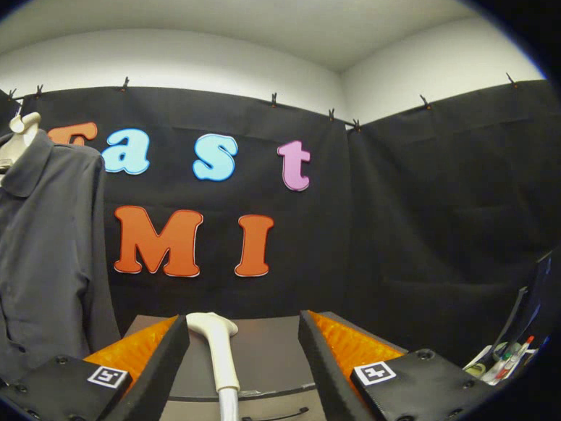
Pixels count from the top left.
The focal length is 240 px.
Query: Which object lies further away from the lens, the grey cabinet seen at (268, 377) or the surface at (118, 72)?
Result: The surface at (118, 72)
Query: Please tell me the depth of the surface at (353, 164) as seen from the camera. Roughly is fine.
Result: 1408 mm
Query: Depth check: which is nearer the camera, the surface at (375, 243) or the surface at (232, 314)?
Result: The surface at (232, 314)
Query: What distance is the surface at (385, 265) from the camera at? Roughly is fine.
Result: 1156 mm
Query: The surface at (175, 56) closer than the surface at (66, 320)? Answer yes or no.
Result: No
